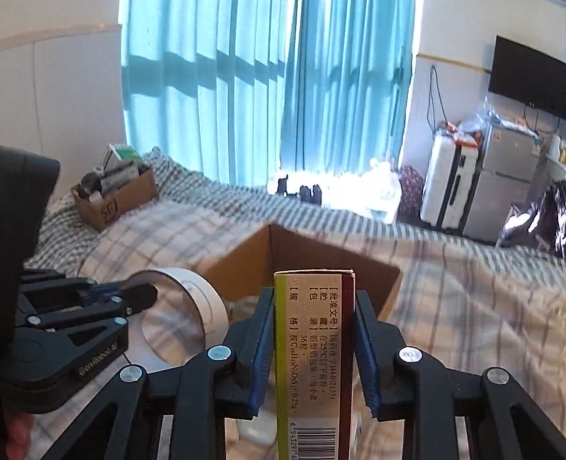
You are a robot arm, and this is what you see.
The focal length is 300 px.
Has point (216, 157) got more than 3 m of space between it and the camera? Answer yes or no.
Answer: No
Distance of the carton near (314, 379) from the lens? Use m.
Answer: 0.093
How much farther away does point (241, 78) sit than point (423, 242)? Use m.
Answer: 1.034
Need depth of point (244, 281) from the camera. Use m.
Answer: 0.448
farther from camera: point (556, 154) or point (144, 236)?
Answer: point (556, 154)
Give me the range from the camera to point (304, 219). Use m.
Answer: 0.658
